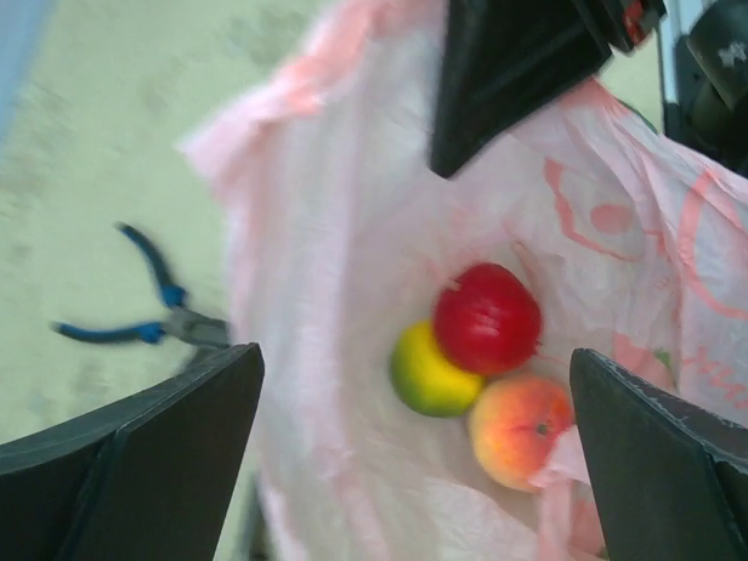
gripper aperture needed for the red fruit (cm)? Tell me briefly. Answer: roughly 6.9 centimetres
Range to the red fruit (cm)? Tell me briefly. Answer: Its depth is about 32.0 centimetres.
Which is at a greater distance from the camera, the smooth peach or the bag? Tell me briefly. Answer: The smooth peach is more distant.
